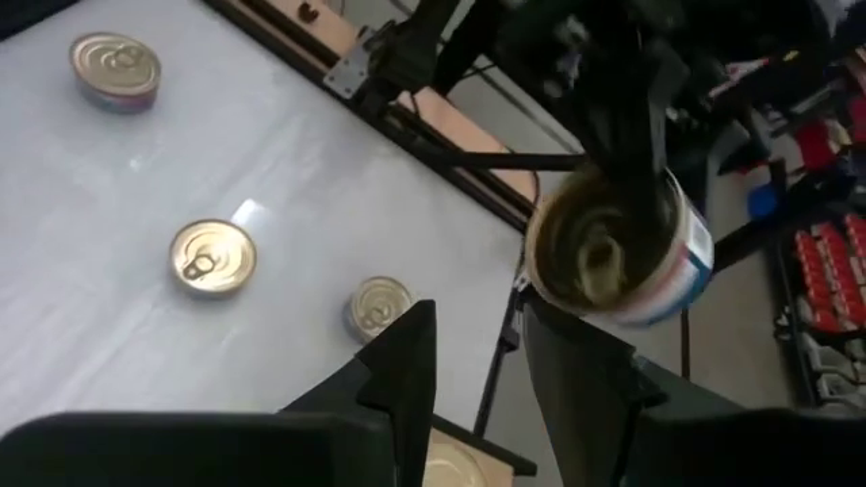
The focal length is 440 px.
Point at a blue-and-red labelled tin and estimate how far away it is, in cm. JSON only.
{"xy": [659, 292], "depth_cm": 20.3}
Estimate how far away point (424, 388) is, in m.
0.087
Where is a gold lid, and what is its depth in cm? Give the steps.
Location: (211, 256)
Endpoints: (213, 219), (213, 292)
Size in pixels = 292 - 219 = 73 px
Physical size ≈ 8.2 cm
Depth = focal length × physical size / size in pixels = 440 × 8.2 / 73 = 49.4 cm
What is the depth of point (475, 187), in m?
0.789
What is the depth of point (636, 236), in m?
0.212
